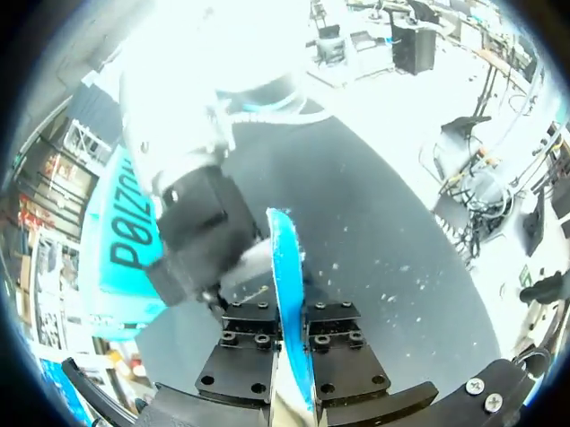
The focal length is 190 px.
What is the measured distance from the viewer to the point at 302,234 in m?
0.236

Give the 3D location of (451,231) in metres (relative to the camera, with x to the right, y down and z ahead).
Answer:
(0.775, 0.080, 0.632)

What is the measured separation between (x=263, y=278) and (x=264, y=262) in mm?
91

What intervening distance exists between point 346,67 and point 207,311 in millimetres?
2044

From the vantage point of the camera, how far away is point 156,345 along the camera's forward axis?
260mm

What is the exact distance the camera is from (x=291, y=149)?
0.967 ft

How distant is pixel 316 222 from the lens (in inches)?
9.25

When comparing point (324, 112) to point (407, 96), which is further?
point (407, 96)

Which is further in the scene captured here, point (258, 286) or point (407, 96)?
point (407, 96)

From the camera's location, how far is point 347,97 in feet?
4.250

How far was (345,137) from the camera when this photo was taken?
0.266 meters

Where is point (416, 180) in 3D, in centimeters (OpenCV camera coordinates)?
(68.1, -17.5, 80.2)

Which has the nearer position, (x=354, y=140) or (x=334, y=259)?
(x=334, y=259)

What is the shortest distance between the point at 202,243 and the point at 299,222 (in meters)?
0.147

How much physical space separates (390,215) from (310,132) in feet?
0.611

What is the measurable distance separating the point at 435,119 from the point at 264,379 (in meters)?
1.624

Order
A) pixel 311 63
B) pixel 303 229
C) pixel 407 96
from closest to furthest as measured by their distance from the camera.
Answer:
pixel 303 229 → pixel 407 96 → pixel 311 63

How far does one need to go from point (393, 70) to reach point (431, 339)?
7.082ft

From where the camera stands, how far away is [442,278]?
0.151 meters

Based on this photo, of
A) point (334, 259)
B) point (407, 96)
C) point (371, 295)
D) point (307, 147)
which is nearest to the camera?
point (371, 295)

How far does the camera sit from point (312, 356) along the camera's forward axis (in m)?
0.058

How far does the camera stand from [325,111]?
303 millimetres

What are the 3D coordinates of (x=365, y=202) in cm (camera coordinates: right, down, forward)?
(10.0, -1.4, 22.0)
